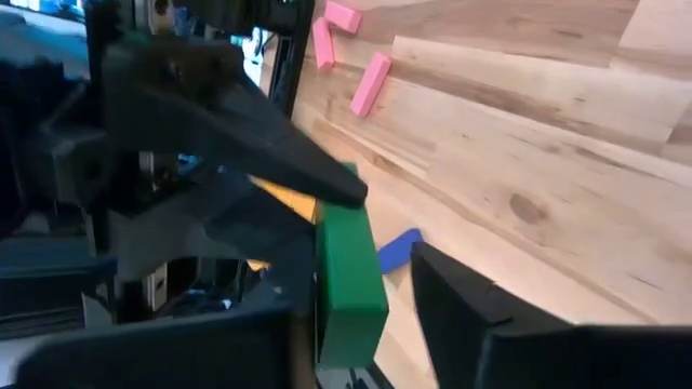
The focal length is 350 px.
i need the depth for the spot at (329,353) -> 89mm
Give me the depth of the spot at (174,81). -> 108mm
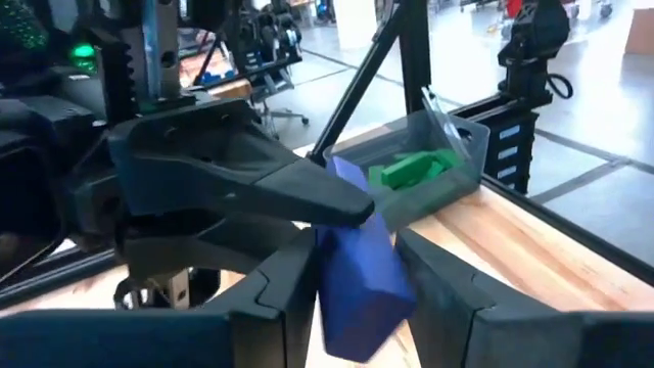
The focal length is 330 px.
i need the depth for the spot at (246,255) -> 118mm
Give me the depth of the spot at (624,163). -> 1776mm
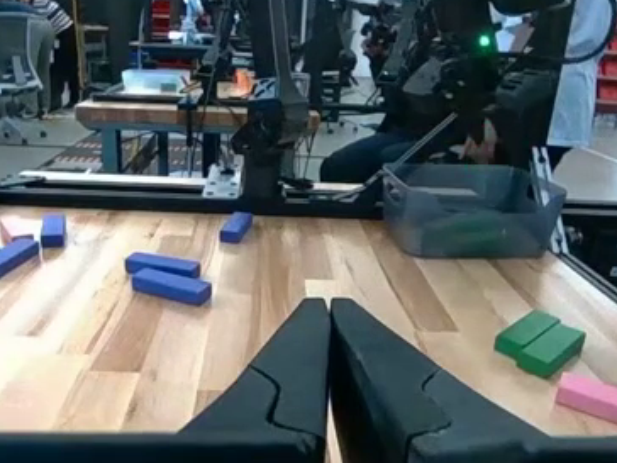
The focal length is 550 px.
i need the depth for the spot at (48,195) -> 742mm
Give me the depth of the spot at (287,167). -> 794mm
